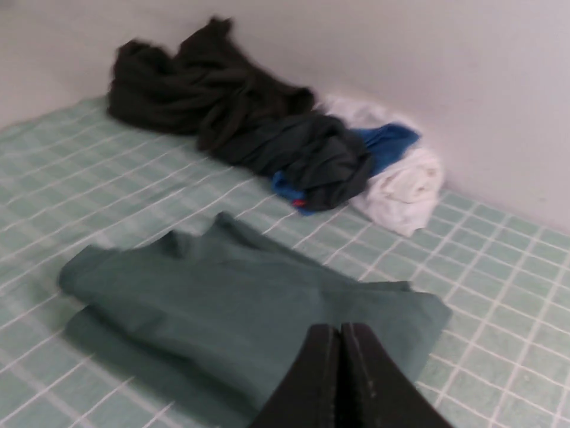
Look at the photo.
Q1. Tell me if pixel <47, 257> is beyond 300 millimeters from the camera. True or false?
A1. True.

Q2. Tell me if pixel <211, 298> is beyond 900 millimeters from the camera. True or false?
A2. False.

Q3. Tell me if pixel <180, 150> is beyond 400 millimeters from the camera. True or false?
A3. True.

